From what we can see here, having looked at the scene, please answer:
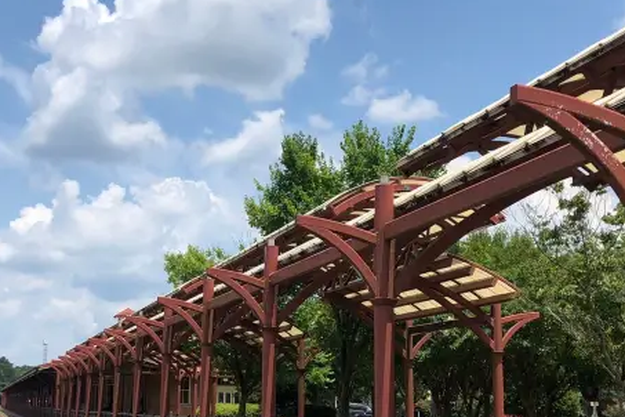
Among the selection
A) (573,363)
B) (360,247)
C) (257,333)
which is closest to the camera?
(360,247)

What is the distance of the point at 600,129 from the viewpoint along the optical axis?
6.86m

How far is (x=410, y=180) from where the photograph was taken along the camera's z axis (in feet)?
39.2

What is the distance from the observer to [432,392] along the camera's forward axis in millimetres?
36312

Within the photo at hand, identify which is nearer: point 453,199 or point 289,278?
point 453,199

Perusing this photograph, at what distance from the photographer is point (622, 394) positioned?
1930cm

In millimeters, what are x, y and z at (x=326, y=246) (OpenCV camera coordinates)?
(203, 590, 13183)

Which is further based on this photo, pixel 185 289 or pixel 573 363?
pixel 573 363

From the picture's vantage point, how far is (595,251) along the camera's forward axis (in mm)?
19235

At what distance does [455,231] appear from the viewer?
9650 millimetres

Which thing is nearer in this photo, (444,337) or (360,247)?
(360,247)

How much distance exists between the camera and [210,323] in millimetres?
18706

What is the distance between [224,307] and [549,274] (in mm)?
8773

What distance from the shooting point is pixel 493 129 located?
45.0 ft

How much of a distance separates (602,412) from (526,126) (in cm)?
3811

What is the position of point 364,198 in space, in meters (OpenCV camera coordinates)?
(0.78, -0.15, 13.06)

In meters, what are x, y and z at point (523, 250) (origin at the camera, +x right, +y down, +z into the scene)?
(6.86, 1.40, 28.36)

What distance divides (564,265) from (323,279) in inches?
279

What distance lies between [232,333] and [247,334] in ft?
2.06

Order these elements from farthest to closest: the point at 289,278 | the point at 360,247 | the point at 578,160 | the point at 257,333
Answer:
the point at 257,333 > the point at 289,278 > the point at 360,247 > the point at 578,160

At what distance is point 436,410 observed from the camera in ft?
127

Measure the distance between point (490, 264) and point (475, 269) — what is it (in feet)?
50.4

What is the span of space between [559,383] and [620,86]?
2534 centimetres
